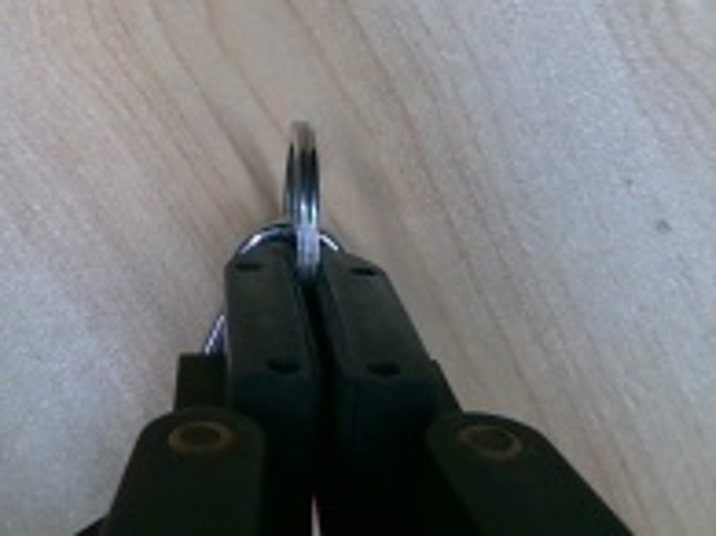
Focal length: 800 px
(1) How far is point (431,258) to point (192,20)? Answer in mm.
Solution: Close to 51 mm.
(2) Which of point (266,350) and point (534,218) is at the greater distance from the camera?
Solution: Looks like point (534,218).
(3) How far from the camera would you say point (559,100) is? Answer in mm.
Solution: Looks like 126 mm.
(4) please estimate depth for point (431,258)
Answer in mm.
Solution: 127 mm, roughly.
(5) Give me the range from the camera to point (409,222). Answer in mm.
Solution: Point (409,222) sits about 125 mm away.
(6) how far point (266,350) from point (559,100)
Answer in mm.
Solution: Around 69 mm, point to point.
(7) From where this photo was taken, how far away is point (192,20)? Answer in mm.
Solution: Estimated at 115 mm.
